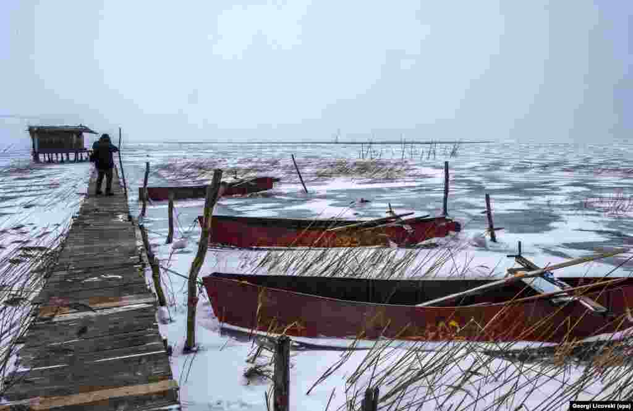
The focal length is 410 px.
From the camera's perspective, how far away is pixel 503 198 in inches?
597

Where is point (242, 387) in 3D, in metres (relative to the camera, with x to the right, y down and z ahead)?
(-0.69, 1.70, 3.83)

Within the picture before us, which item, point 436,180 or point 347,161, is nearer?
point 436,180

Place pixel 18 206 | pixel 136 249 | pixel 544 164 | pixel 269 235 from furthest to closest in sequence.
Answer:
pixel 544 164 > pixel 18 206 > pixel 269 235 > pixel 136 249

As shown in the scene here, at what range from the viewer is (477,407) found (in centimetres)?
347

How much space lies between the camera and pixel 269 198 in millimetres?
15773

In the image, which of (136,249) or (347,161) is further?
(347,161)

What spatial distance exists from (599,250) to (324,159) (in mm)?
31765

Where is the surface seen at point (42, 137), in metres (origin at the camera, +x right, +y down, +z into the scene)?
(-19.56, -4.86, 29.48)

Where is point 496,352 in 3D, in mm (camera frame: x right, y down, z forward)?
(1883, 1538, 4309)

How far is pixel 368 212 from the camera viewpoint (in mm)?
12312

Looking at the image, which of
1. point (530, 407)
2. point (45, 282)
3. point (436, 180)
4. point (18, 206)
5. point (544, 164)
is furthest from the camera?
point (544, 164)

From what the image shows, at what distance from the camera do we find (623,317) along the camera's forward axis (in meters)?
4.65

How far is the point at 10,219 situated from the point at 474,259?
11.4 metres

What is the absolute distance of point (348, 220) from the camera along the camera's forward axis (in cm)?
908

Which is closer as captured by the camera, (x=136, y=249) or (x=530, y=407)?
(x=530, y=407)

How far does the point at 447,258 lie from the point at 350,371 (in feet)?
10.7

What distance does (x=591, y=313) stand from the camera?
15.2ft

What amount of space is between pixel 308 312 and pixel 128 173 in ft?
76.6

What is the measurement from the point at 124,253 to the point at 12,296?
161 centimetres

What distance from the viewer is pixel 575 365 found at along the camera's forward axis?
13.9ft

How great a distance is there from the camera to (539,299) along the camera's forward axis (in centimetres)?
461

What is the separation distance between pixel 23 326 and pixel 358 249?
501cm
